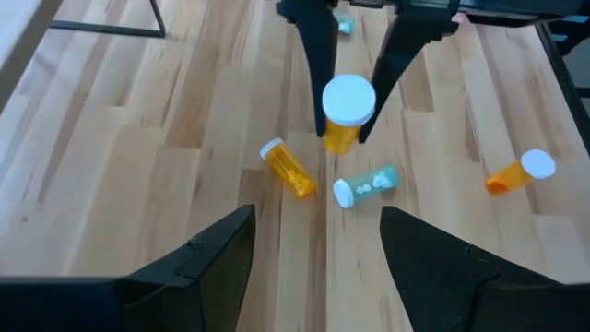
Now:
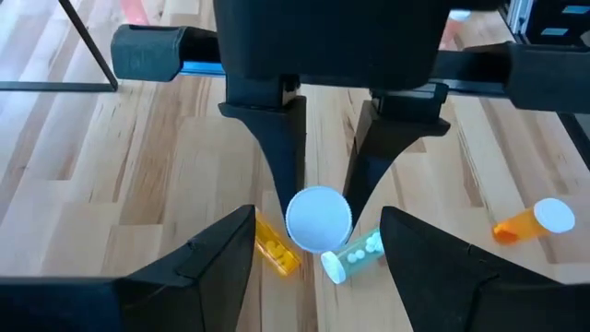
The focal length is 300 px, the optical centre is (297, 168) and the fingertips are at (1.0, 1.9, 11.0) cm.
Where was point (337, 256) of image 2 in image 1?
[349, 184]
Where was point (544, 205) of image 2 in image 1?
[530, 155]
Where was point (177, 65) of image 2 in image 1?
out of view
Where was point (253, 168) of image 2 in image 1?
[279, 111]
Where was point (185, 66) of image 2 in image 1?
out of view
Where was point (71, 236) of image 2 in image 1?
[126, 151]
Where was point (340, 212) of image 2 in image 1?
[368, 98]
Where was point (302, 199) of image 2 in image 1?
[334, 86]
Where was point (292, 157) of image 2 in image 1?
[329, 55]
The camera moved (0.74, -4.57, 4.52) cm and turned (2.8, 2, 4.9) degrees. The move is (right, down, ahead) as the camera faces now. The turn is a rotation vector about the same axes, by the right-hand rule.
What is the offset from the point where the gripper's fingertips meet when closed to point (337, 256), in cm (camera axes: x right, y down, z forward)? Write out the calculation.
Match in image 1: (349, 184)
Lens distortion: small
With the camera's turn undone = (349, 184) rotated by (-2.8, -2, -4.9) degrees = (340, 195)
Disparity in y = 195 - 256 = -61 px
Pixels from centre = 195 - 168 = 27 px
Depth = (focal length × move down - pixels from centre × move ahead) / disparity = (300 × (-4.57) - 27 × 4.52) / (-61) = (-1371 - 122.04) / (-61) = -1493.04 / (-61) = 24.5 cm
Right of the camera = (x - centre x) × depth / focal length = (337 - 297) × 24.5 / 300 = 3.3 cm
Down from the camera = (y - centre y) × depth / focal length = (256 - 168) × 24.5 / 300 = 7.2 cm
Offset = (right, down, depth) - fingertips = (3.3, 7.2, 24.5) - (1.0, 1.9, 11.0) = (2.3, 5.3, 13.5) cm
Between the fingers? no
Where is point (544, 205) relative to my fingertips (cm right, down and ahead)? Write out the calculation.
Match in image 1: (530, 155)
Lens distortion: small
With the camera's turn undone = (530, 155) rotated by (-2.8, -2, -4.9) degrees = (512, 151)
Disparity in y = 151 - 205 = -54 px
Pixels from centre = 151 - 168 = -17 px
Depth = (focal length × move down - pixels from centre × move ahead) / disparity = (300 × (-4.57) - (-17) × 4.52) / (-54) = (-1371 - (-76.84)) / (-54) = -1294.16 / (-54) = 24.0 cm
Right of the camera ≈ 20.1 cm
Down from the camera ≈ 3.0 cm
Offset = (right, down, depth) - fingertips = (20.1, 3.0, 24.0) - (1.0, 1.9, 11.0) = (19.1, 1.1, 13.0) cm
Between the fingers? no
